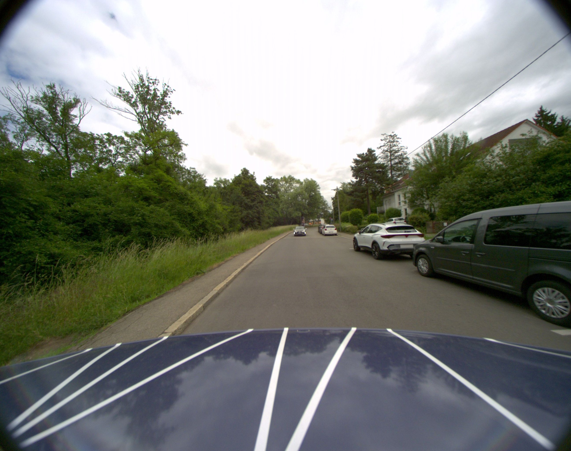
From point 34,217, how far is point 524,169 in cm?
1914

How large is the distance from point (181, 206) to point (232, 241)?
150 inches

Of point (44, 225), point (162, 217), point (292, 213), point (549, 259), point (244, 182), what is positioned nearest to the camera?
point (549, 259)

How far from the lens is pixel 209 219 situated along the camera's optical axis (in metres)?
14.2

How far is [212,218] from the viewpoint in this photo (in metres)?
15.8

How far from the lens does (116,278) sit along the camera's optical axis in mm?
5292

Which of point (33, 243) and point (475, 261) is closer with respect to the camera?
point (475, 261)

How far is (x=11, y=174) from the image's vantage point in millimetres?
6034

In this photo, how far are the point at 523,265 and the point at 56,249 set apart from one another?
12178 millimetres

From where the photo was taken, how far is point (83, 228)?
28.9 feet

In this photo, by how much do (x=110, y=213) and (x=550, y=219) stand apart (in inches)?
527

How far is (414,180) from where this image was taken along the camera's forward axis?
26.2 m

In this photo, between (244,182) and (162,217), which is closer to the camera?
(162,217)

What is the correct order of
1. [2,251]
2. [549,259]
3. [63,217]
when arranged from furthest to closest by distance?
[63,217] → [2,251] → [549,259]

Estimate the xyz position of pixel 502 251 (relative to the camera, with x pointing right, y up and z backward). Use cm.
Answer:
(376, -41, -349)

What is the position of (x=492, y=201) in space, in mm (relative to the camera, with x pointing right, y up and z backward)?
(9367, 1195, -9117)

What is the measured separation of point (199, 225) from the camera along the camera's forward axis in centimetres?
1353

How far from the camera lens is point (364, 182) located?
42.5m

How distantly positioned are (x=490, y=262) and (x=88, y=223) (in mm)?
12943

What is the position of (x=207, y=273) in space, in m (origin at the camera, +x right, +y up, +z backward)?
(-2.81, -1.63, -7.09)

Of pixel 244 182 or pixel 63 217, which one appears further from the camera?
pixel 244 182

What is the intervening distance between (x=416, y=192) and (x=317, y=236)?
1472cm

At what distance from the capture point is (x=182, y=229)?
12663mm
